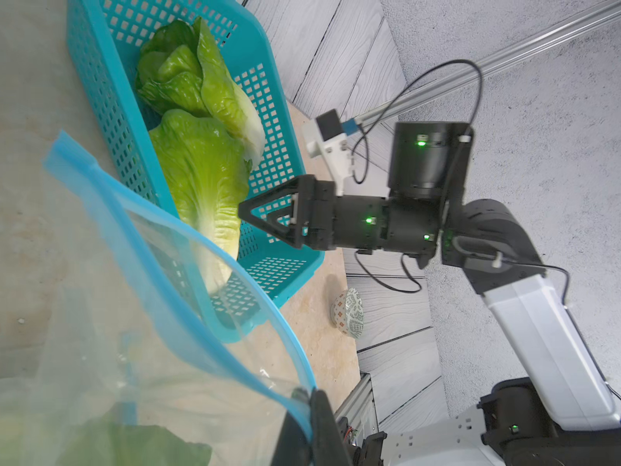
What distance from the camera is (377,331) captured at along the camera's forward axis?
0.778 metres

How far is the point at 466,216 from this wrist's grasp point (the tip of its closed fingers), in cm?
21.6

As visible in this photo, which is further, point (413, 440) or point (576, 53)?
point (576, 53)

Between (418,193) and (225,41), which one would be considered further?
(225,41)

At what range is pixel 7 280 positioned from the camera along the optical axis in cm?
18.7

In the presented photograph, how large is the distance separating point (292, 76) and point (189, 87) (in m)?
0.382

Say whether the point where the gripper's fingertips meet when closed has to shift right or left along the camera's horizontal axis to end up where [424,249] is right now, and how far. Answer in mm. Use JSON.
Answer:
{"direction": "right", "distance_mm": 112}

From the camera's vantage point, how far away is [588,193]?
0.574 metres

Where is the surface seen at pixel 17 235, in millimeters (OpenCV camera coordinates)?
(-232, 2, 197)

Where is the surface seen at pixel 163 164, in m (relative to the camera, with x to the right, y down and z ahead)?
(-0.136, -0.058, 0.238)

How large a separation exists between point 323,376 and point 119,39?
0.595m

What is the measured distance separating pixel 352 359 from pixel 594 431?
1.582 ft

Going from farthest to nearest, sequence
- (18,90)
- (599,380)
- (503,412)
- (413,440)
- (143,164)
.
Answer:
(413,440)
(503,412)
(599,380)
(18,90)
(143,164)

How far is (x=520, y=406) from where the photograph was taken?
31.2 cm

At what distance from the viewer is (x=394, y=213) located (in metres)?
0.252

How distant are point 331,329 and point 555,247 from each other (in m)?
0.525

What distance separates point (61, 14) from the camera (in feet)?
0.834

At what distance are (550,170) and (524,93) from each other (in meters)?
0.177

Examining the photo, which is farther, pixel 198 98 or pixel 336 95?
pixel 336 95

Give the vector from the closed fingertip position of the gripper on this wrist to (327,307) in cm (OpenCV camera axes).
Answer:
(4.3, 11.4, 52.2)

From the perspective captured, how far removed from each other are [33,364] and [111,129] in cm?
19.5

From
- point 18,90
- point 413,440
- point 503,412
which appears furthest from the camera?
point 413,440

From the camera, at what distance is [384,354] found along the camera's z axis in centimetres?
76.7

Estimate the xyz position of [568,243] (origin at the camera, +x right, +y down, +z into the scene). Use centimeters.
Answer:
(55.6, 2.2, 58.5)

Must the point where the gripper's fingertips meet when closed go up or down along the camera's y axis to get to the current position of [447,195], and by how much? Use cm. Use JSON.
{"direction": "up", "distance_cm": 8.6}

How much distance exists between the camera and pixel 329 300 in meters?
0.625

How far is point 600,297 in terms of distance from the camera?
555 mm
